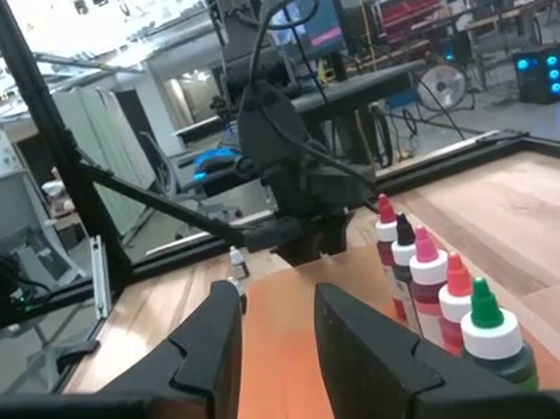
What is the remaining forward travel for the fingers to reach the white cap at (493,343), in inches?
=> 3.6 in
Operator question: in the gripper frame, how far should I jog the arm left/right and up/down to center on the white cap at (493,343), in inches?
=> right by 4.7 in, down by 3.1 in
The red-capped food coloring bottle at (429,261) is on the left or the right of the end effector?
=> right
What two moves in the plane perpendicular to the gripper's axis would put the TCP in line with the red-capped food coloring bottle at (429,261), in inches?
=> right by 4.9 in, down by 3.1 in
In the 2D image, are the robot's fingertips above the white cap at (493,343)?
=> yes
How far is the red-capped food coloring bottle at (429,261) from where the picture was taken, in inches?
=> 12.2 in
